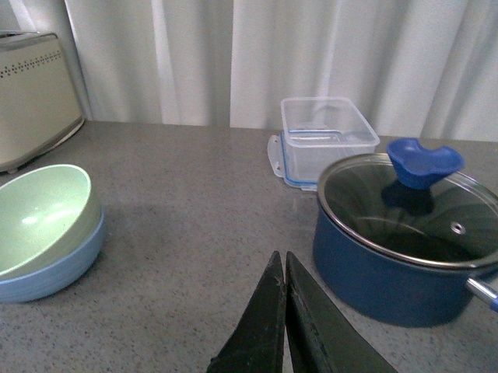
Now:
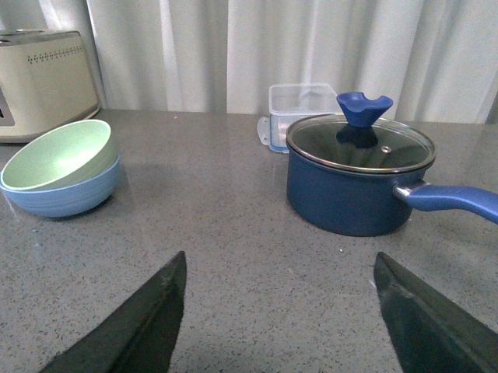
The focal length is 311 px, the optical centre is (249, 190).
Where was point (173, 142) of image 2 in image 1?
[169, 170]
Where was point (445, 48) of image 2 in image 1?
[485, 57]
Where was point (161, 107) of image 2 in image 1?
[155, 119]
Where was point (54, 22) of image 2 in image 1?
[26, 21]
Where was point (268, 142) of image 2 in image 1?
[283, 173]
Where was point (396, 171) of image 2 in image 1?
[474, 265]
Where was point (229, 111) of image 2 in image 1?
[232, 125]
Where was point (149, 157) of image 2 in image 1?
[142, 193]
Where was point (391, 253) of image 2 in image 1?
[457, 358]
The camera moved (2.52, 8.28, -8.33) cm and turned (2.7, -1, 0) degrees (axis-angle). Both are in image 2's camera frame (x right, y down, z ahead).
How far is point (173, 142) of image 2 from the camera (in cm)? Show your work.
In image 1: (169, 170)
Lens distortion: small
Without the rotation = (169, 170) rotated by (-2.7, 1, 0) degrees = (175, 185)
Parallax in y = 185 − 142 = 43 px
Pixels from centre = 185 − 190 = -5 px
Depth = (focal length × move down − pixels from centre × move ahead) ÷ parallax = (311 × 8.28 − (-5) × (-8.33)) ÷ 43 = (2575.08 − 41.65) ÷ 43 = 2533.43 ÷ 43 = 58.9 cm
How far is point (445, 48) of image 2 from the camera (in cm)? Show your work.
In image 1: (485, 57)
Lens distortion: small
Without the rotation = (485, 57) rotated by (-2.7, 1, 0) degrees = (489, 72)
Parallax in x = 489 − 445 = 44 px
Pixels from centre = 489 − 249 = 240 px
Depth = (focal length × move right − pixels from centre × move ahead) ÷ parallax = (311 × 2.52 − 240 × (-8.33)) ÷ 44 = (783.72 − (-1999.2)) ÷ 44 = 2782.92 ÷ 44 = 63.2 cm
